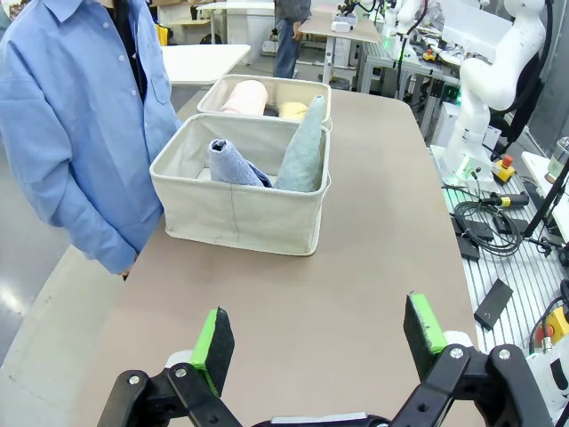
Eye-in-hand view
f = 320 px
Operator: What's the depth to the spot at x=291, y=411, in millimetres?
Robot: about 367 millimetres
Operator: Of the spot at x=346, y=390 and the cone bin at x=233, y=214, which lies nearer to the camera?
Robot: the spot at x=346, y=390
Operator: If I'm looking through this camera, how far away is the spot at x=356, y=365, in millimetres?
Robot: about 417 millimetres
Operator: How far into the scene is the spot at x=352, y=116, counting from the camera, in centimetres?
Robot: about 95.1 centimetres
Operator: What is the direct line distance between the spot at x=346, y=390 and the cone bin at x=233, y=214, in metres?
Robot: about 0.312 metres
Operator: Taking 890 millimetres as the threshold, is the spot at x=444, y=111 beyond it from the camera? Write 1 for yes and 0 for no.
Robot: 1
